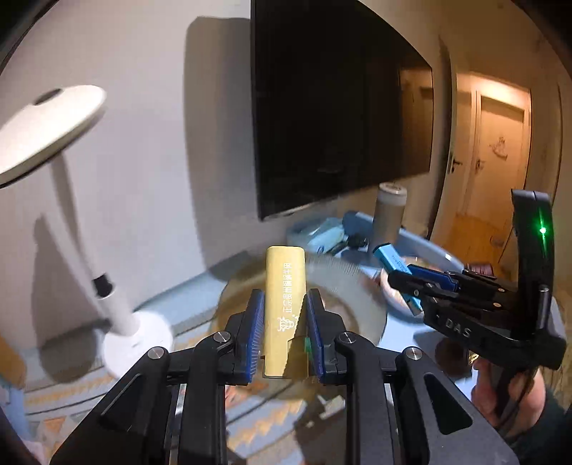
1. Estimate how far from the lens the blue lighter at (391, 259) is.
7 in.
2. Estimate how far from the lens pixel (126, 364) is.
10 in.
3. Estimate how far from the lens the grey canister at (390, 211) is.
17 in.
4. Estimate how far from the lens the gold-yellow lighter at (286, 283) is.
5 in.
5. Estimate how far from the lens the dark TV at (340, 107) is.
15 in.
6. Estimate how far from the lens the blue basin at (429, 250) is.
18 in.
